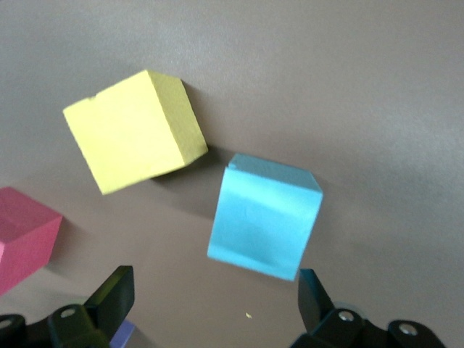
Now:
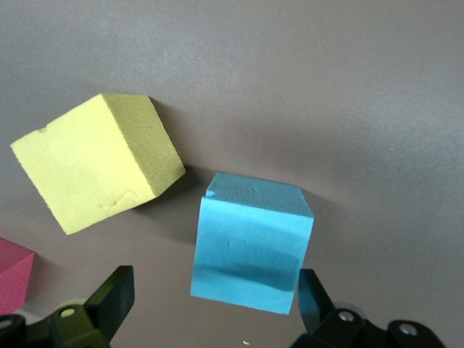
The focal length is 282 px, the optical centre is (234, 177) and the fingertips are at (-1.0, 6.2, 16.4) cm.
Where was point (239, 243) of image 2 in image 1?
[255, 211]
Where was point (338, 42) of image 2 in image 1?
[357, 42]
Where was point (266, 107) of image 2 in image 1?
[286, 97]
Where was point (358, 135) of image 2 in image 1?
[368, 128]
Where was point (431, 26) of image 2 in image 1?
[442, 32]
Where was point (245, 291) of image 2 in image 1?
[256, 256]
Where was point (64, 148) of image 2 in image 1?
[109, 115]
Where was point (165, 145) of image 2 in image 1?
[193, 124]
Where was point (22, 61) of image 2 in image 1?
[70, 40]
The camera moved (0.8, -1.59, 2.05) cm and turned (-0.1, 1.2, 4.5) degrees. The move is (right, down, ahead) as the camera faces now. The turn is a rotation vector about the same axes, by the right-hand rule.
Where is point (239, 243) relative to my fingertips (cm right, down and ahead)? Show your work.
Same point in image 1: (255, 211)
Lens distortion: small
With the camera's turn undone = (255, 211) rotated by (0.1, -1.2, -4.5) degrees = (252, 209)
Parallax in y = 209 − 243 = -34 px
Pixels from centre = 209 − 177 = 32 px
Depth = (focal length × move down − pixels from centre × move ahead) ÷ parallax = (282 × (-1.59) − 32 × 2.05) ÷ (-34) = (-448.38 − 65.6) ÷ (-34) = -513.98 ÷ (-34) = 15.1 cm
Right of the camera = (x − centre x) × depth ÷ focal length = (239 − 234) × 15.1 ÷ 282 = 0.3 cm
Down from the camera = (y − centre y) × depth ÷ focal length = (243 − 177) × 15.1 ÷ 282 = 3.5 cm
Offset = (right, down, depth) − fingertips = (0.3, 3.5, 15.1) − (-1.0, 6.2, 16.4) = (1.3, -2.7, -1.3) cm
Between the fingers? no
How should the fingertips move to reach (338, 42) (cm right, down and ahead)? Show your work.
Same point in image 1: (357, 42)
Lens distortion: small
With the camera's turn undone = (357, 42) rotated by (0.1, -1.2, -4.5) degrees = (339, 34)
Parallax in y = 34 − 42 = -8 px, too small to triangulate
Estimated depth ≈ 17.5 cm
Right of the camera ≈ 6.6 cm
Down from the camera ≈ -8.5 cm
Offset = (right, down, depth) − fingertips = (6.6, -8.5, 17.5) − (-1.0, 6.2, 16.4) = (7.6, -14.7, 1.1) cm
Between the fingers? no
